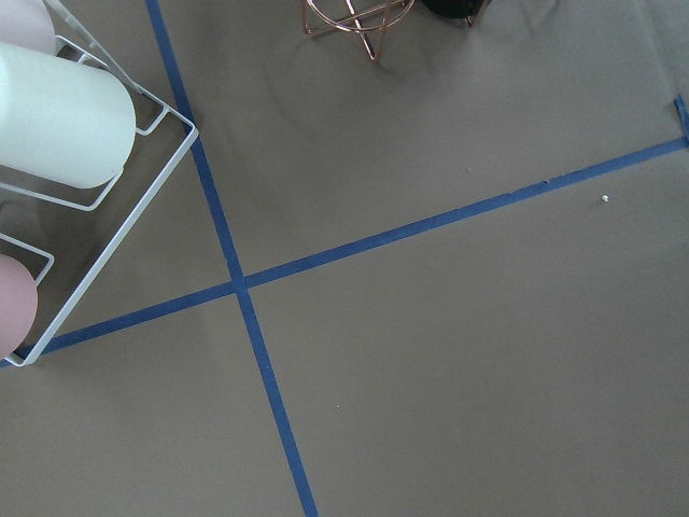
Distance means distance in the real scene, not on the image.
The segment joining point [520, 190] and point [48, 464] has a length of 43.2 centimetres.
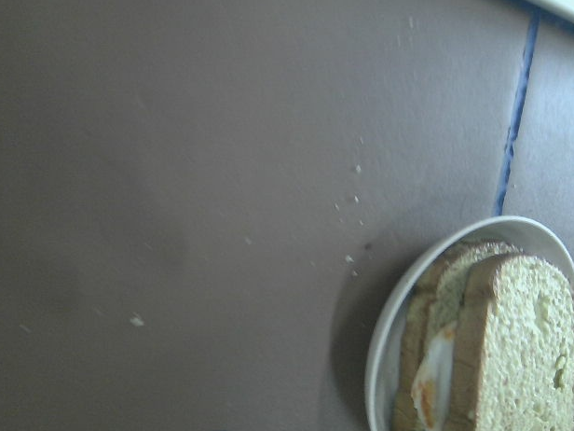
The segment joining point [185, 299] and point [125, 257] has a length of 4.1 centimetres.
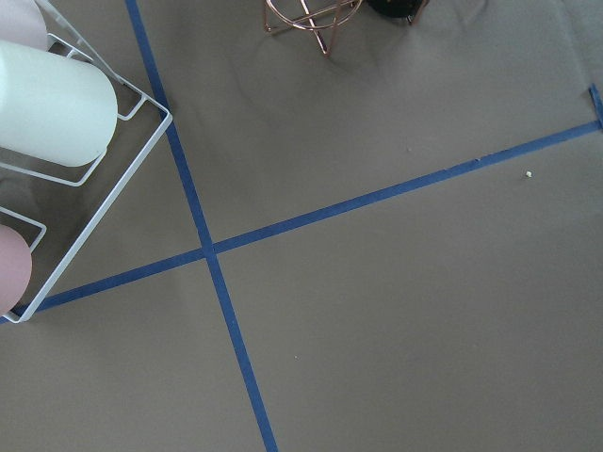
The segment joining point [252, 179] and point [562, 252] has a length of 30.2 centimetres.
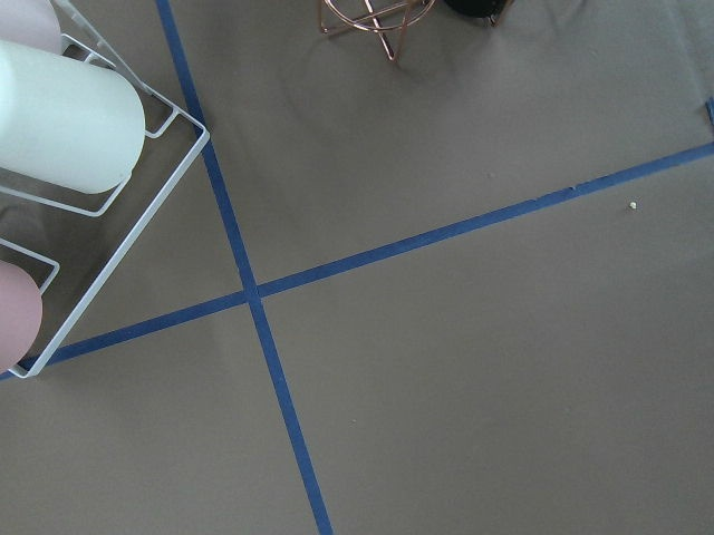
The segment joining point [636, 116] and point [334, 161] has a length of 24.9 centimetres.
